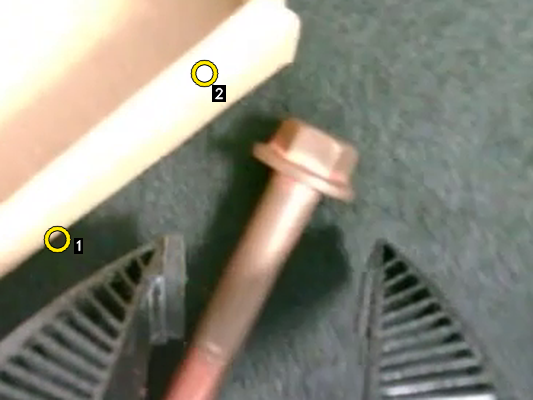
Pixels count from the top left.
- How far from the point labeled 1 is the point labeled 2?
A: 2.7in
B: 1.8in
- B
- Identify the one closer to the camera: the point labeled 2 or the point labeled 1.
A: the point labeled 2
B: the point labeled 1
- A
